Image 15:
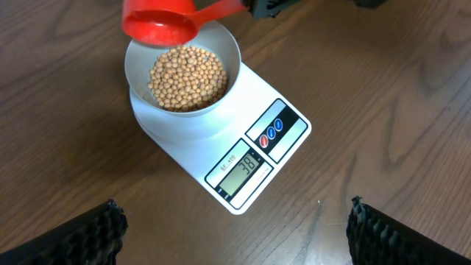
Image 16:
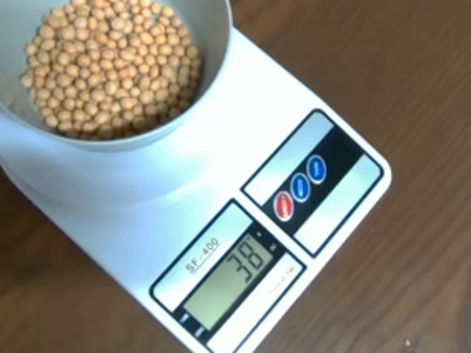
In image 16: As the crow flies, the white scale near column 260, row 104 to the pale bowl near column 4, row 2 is 0.142 m.
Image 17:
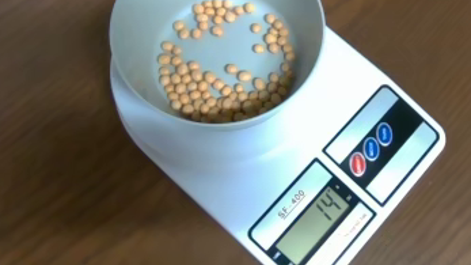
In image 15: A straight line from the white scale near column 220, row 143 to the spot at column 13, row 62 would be 0.307 m long.
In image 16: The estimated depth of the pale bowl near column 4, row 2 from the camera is 0.259 m.
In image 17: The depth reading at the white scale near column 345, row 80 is 0.303 m.
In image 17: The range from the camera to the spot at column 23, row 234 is 0.314 m.
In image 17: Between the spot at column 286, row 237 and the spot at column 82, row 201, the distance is 0.142 m.
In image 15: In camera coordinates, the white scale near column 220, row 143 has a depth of 0.289 m.
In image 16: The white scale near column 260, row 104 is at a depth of 0.310 m.
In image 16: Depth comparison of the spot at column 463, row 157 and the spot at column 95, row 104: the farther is the spot at column 463, row 157.
